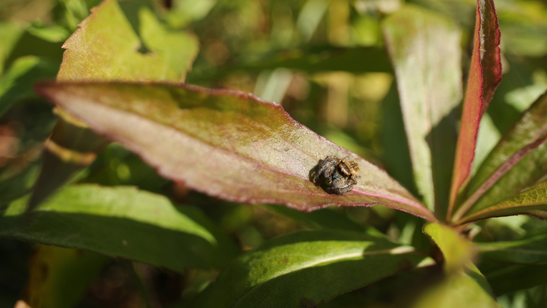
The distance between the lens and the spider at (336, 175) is 3.4 inches.
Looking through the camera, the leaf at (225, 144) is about 3.1 inches away.
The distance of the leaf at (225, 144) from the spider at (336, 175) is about 0.8 inches.
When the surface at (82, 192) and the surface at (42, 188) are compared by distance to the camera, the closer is the surface at (42, 188).
